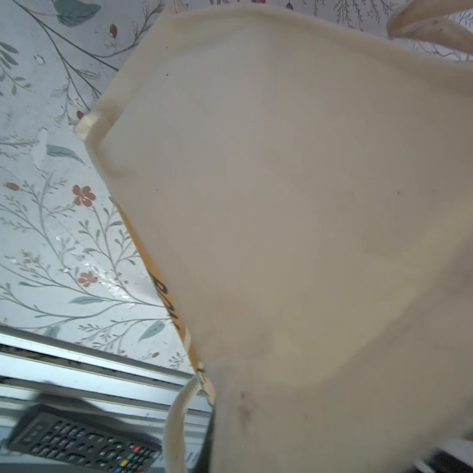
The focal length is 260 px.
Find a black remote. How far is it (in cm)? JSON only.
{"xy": [54, 434], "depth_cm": 27.4}
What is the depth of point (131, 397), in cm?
31.7
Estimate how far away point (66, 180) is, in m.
0.24
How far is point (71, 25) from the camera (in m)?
0.21
